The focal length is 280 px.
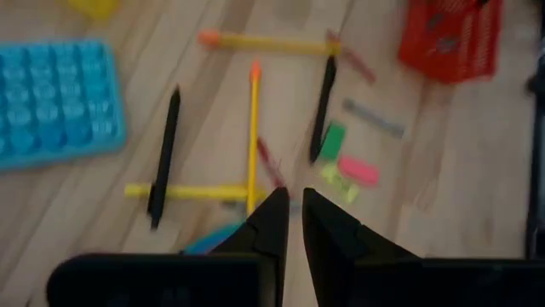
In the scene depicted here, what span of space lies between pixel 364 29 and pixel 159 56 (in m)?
0.267

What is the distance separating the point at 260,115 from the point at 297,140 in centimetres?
5.1

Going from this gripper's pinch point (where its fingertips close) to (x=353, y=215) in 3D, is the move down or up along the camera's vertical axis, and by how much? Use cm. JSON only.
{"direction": "down", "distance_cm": 4.9}

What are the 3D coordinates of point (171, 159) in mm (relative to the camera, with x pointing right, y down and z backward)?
(-103, 3, -277)

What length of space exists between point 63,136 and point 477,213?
1.561 ft

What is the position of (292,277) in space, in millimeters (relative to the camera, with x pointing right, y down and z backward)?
(19, 125, -284)

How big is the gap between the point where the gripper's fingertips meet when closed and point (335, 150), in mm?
221

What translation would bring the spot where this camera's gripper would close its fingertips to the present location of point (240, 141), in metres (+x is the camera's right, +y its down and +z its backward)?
(-0.046, -0.035, -0.189)

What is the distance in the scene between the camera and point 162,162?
0.262 metres

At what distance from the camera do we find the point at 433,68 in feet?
1.195

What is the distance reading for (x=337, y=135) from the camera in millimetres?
326

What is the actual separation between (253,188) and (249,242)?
0.215 m

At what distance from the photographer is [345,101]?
0.342 metres

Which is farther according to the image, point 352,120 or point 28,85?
point 352,120

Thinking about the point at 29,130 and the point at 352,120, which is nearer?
the point at 29,130

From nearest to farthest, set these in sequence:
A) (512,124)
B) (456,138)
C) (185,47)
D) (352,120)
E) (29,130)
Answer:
1. (29,130)
2. (185,47)
3. (352,120)
4. (456,138)
5. (512,124)

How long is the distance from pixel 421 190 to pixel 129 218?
0.334m

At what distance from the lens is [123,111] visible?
0.897 ft

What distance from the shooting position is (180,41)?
0.303m

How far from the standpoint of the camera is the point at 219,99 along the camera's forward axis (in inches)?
11.87

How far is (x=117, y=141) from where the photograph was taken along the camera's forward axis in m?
0.251

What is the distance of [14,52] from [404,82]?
0.422 meters

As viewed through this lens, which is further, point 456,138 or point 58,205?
point 456,138

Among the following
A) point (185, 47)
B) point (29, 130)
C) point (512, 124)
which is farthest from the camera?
point (512, 124)

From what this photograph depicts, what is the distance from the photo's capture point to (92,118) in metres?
0.246

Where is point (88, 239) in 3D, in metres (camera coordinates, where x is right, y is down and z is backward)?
(-0.166, 0.074, -0.244)

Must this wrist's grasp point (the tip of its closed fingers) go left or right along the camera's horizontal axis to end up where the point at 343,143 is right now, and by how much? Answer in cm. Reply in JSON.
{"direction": "right", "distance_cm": 7.3}
